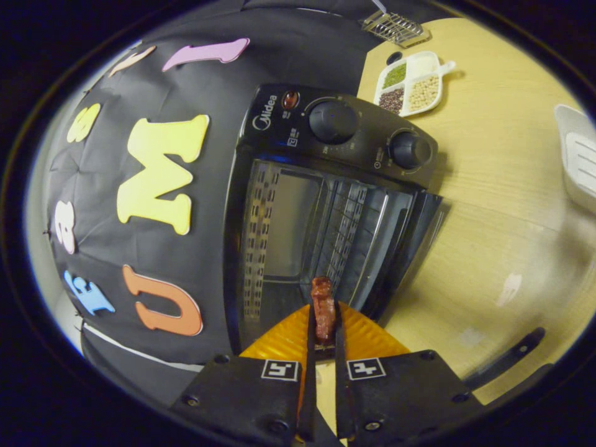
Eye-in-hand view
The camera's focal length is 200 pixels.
Does the surface at column 197, row 318 sit beyond the 72 cm mark from the camera? True or false?
false

Does the surface at column 407, row 194 sit beyond the 40 cm mark from the camera? True or false?
false

Does the surface at column 472, row 135 sit beyond the 7 cm mark from the camera? True or false?
true

